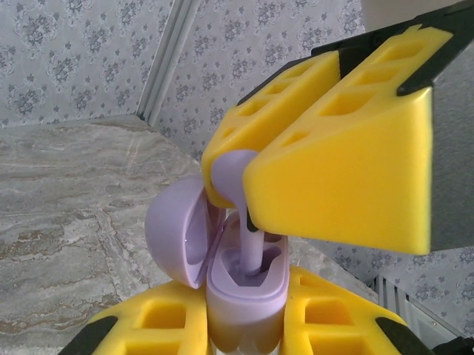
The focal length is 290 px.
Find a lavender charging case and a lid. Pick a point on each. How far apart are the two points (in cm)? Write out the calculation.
Lavender charging case: at (248, 292), depth ≈ 6.4 cm
Lid: at (178, 230), depth ≈ 6.3 cm
Difference across the image ≈ 2.1 cm
Depth difference = 6.4 - 6.3 = 0.1 cm
Straight-line distance = sqrt(difference across the image^2 + depth difference^2) = sqrt(2.1^2 + 0.1^2) = 2.1 cm
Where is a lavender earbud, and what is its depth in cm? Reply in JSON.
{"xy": [235, 177], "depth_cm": 6.8}
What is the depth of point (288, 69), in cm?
10.8
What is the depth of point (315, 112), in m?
0.067
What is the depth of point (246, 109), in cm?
9.4
